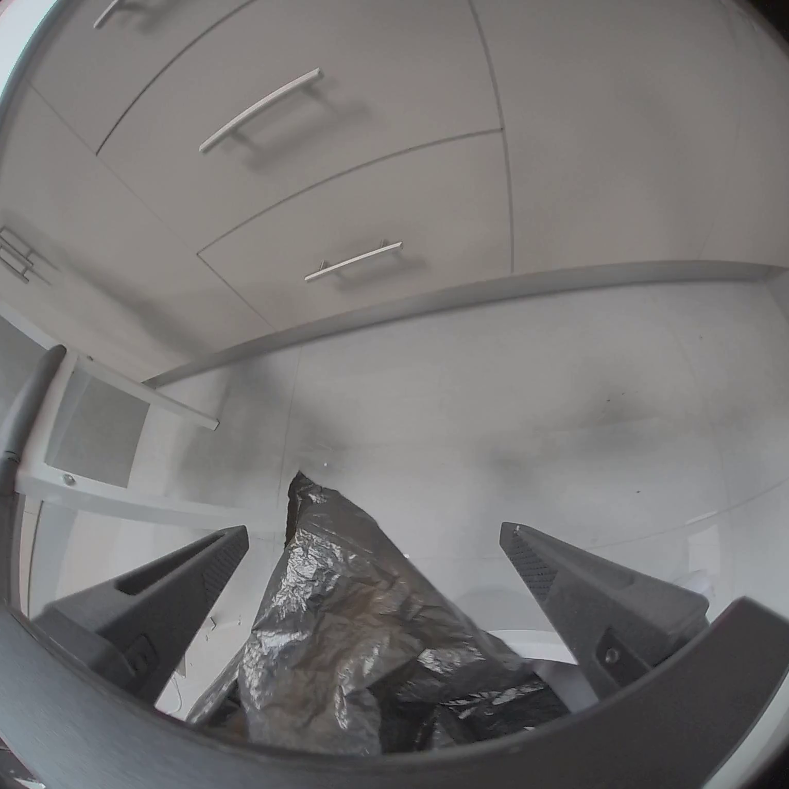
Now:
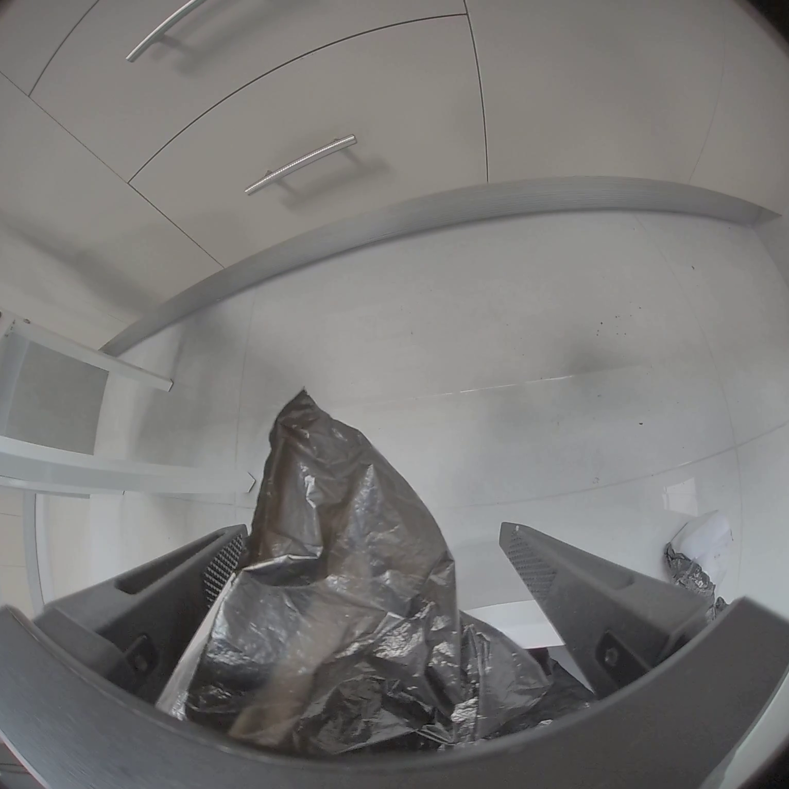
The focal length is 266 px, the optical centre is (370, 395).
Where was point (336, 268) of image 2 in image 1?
[376, 336]
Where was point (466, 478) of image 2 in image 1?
[482, 533]
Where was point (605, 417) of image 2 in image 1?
[606, 484]
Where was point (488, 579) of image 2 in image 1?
[496, 620]
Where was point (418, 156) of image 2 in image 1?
[454, 254]
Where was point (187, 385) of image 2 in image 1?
[233, 428]
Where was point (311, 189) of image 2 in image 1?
[360, 277]
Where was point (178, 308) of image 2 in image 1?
[227, 355]
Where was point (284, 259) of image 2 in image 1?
[329, 324]
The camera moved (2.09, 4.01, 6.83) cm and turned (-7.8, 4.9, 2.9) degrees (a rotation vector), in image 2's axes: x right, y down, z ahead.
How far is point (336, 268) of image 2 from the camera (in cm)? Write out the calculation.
Same point in image 1: (376, 336)
Lens distortion: too large to triangulate
Depth ~ 47.9 cm
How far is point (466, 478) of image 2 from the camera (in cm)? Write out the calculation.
Same point in image 1: (482, 533)
Lens distortion: too large to triangulate
Depth ~ 30.9 cm
